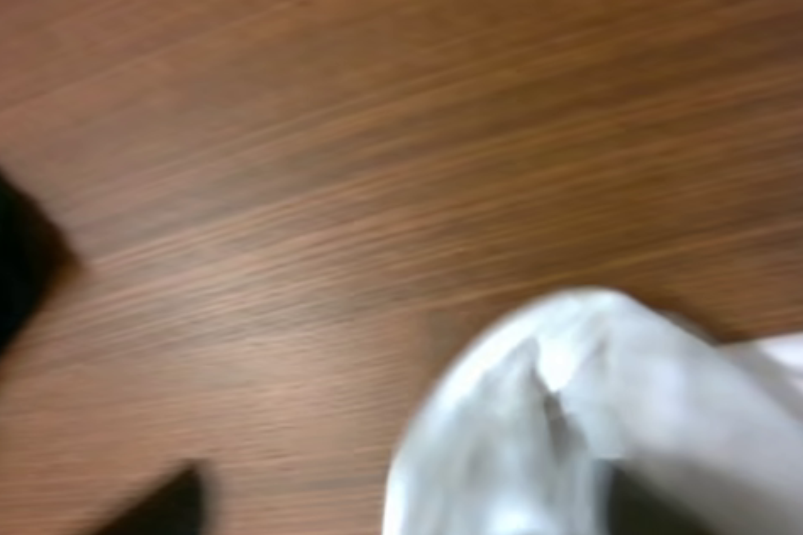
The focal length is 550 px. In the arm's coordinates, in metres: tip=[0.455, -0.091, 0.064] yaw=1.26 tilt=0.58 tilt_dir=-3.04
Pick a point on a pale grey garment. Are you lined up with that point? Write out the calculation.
Pale grey garment: at (583, 386)
Spot straight below the gripper: (465, 423)
Offset right in the picture ≈ 0.034 m
Offset up in the picture ≈ 0.012 m
Picture right, in the arm's axes = (cos(yaw), sin(yaw)) = (cos(1.26), sin(1.26)) = (0.306, 0.952)
Picture up, in the arm's axes = (-sin(yaw), cos(yaw)) = (-0.952, 0.306)
Move = offset right · picture right + offset up · picture up = 0.034 · (0.306, 0.952) + 0.012 · (-0.952, 0.306) = (-0.001, 0.036) m
Goal = tip + move = (0.455, -0.091) + (-0.001, 0.036) = (0.454, -0.055) m
Distance to move = √((-0.001)² + 0.036²) = 0.036 m
Lined up (within 0.02 m)? 0.036 ≥ 0.02, so no
